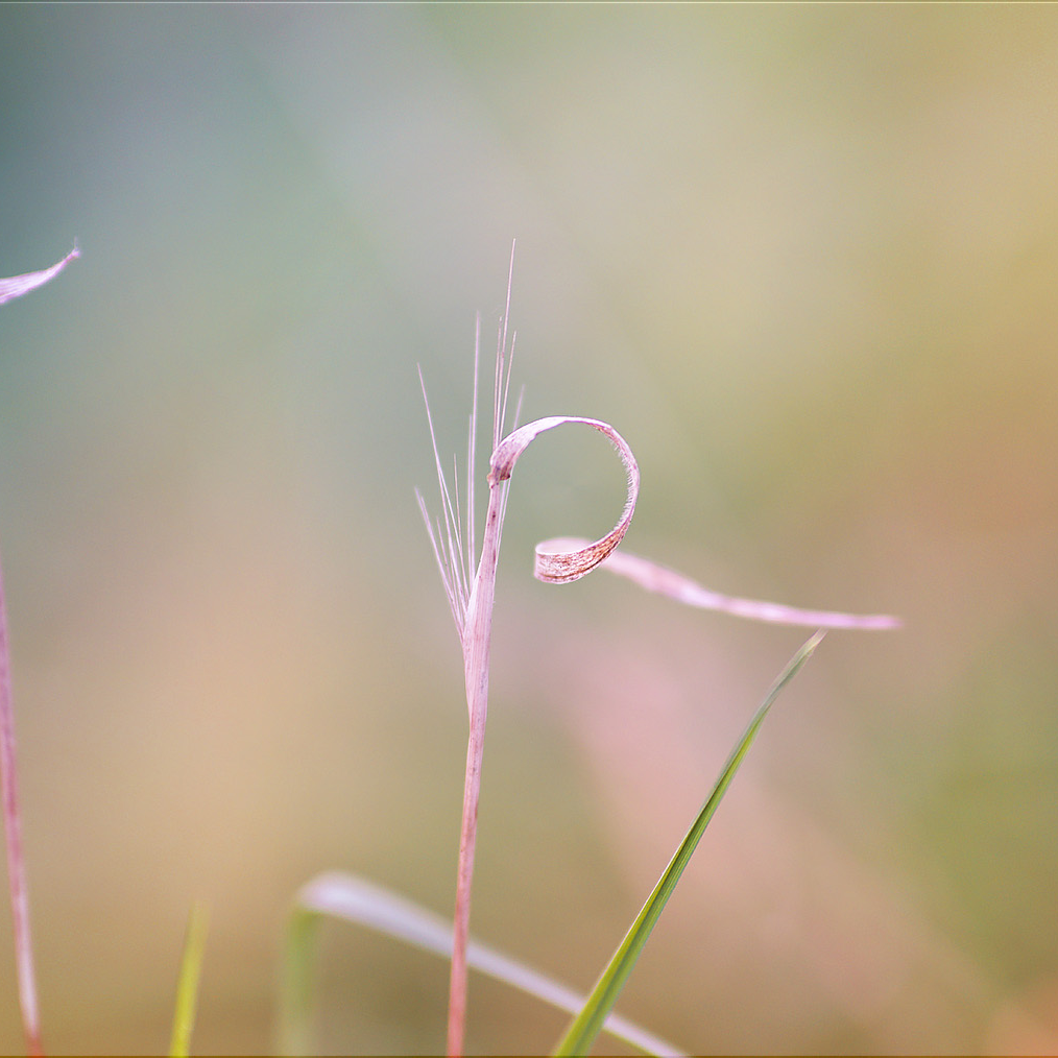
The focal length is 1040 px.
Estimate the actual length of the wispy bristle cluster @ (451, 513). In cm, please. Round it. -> 3 cm
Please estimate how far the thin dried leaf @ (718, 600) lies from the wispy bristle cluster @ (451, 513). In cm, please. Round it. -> 2 cm
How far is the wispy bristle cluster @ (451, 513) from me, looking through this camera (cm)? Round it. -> 8 cm
